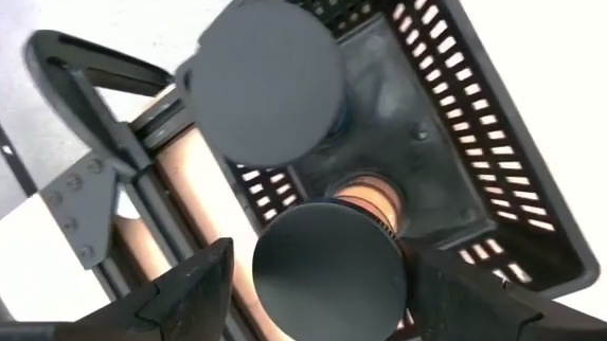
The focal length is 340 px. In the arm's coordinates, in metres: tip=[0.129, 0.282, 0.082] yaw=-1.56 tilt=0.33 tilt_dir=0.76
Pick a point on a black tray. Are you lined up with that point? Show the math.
Black tray: pixel (491, 122)
Where the gripper would land: (312, 249)
Offset right in the image ≈ 0.066 m
Offset up in the image ≈ 0.042 m
Image right, in the arm's axes = (cos(yaw), sin(yaw)) = (cos(-1.56), sin(-1.56)) = (0.011, -1.000)
Image up, in the arm's axes = (-sin(yaw), cos(yaw)) = (1.000, 0.011)
Move = offset right · image right + offset up · image up = 0.066 · (0.011, -1.000) + 0.042 · (1.000, 0.011) = (0.043, -0.066) m
Goal = tip + move = (0.129, 0.282) + (0.043, -0.066) = (0.172, 0.216) m
Distance to move = √(0.043² + (-0.066)²) = 0.079 m
Lined up (within 0.02 m)? 0.079 ≥ 0.02, so no
